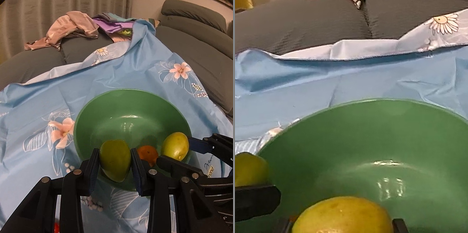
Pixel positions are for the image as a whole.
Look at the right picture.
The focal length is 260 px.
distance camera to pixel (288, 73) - 58 centimetres
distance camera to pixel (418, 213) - 22 centimetres
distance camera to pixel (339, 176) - 27 centimetres
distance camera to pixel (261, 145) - 32 centimetres
